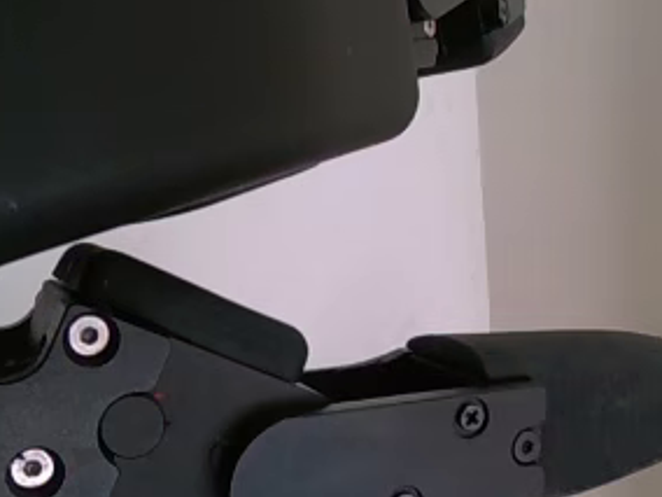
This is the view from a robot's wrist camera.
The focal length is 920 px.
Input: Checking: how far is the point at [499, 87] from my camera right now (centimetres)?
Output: 45.4 cm
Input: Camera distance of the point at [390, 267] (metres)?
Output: 0.386 m
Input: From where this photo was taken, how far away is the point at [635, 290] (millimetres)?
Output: 457 mm
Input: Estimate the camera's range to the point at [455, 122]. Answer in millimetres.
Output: 443 mm
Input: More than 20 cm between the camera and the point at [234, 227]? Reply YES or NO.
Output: YES
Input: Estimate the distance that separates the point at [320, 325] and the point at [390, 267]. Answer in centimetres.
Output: 6.2 cm
